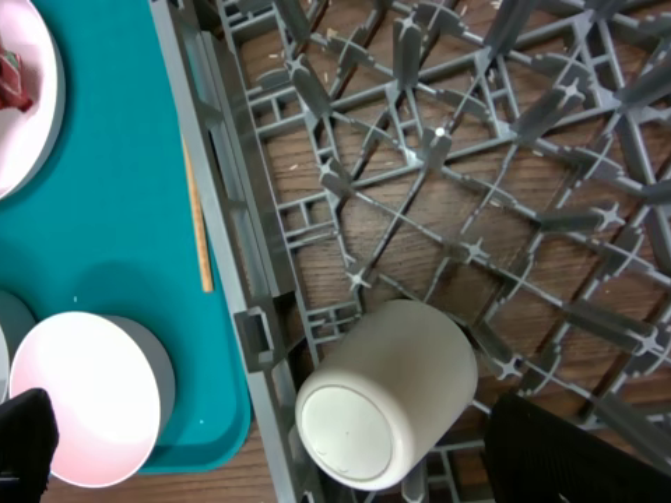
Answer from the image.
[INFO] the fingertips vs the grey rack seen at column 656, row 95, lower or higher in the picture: Lower
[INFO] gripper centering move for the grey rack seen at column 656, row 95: Right 193 mm, up 48 mm
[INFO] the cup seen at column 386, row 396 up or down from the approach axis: Down
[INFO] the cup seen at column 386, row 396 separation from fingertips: 102 mm
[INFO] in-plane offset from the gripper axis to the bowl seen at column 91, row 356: Left 130 mm, down 137 mm
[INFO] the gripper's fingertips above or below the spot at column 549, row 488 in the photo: Above
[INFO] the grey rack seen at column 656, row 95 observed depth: 225 mm
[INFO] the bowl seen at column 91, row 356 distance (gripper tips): 271 mm
